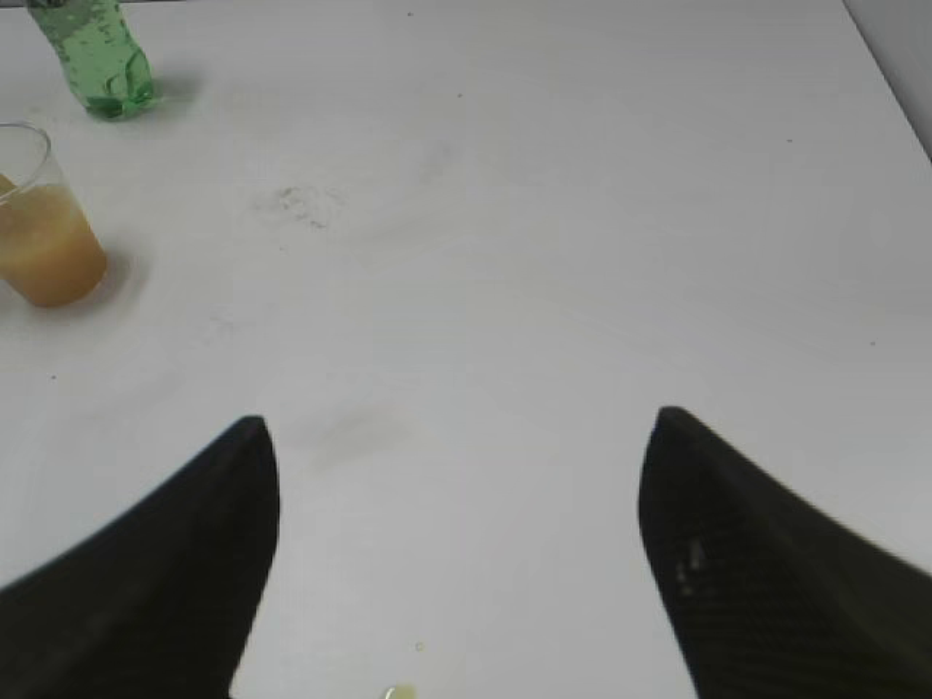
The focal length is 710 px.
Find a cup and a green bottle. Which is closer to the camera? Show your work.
Cup: pixel (53, 261), depth: about 41.3 cm
Green bottle: pixel (105, 64), depth: about 52.6 cm
Compare the depths: 41.3 < 52.6
Closer to the camera: cup
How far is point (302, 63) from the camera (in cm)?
59.0
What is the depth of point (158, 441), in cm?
37.6
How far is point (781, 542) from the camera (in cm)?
8.1
